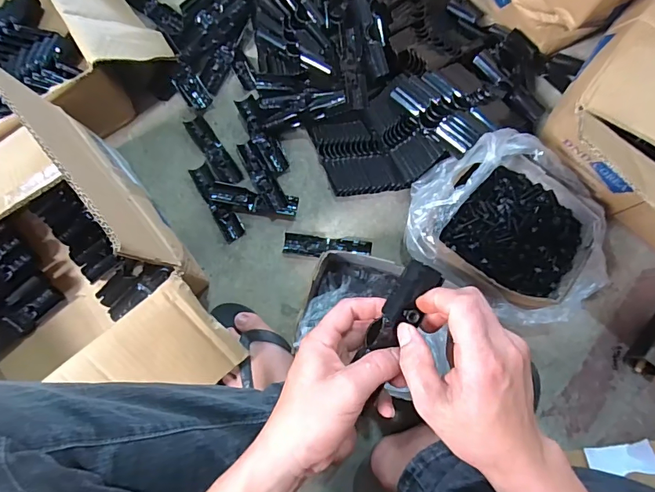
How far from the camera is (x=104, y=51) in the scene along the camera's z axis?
0.570 metres

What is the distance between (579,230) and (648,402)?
0.259 m

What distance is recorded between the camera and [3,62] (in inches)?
22.74

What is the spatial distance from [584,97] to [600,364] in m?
0.365

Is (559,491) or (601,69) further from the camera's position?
(601,69)

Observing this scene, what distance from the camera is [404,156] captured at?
60.1cm

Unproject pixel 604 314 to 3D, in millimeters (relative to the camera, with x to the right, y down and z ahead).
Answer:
(398, 99, 615)

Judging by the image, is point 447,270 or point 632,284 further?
point 632,284

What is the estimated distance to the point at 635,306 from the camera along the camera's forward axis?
24.26 inches

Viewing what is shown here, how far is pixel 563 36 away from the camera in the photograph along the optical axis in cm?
65.1

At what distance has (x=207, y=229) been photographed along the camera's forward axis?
64.5 centimetres

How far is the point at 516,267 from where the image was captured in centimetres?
57.0

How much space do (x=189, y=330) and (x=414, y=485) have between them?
0.314 meters

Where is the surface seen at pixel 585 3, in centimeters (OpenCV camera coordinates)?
(32.0, -30.1, 53.0)

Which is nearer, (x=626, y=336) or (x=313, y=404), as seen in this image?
(x=313, y=404)

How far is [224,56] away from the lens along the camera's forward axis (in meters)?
0.684

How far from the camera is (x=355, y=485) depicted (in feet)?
1.907

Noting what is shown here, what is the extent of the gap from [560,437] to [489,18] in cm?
64.8

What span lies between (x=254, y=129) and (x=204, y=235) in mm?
179

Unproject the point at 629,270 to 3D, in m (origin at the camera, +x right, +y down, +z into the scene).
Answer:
(0.443, 0.036, 0.628)

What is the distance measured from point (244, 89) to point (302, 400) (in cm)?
53.4

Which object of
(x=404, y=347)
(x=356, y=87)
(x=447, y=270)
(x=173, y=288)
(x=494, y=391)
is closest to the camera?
(x=494, y=391)

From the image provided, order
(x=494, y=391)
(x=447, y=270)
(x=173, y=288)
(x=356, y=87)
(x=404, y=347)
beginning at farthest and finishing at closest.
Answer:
(x=356, y=87) > (x=447, y=270) > (x=173, y=288) > (x=404, y=347) > (x=494, y=391)
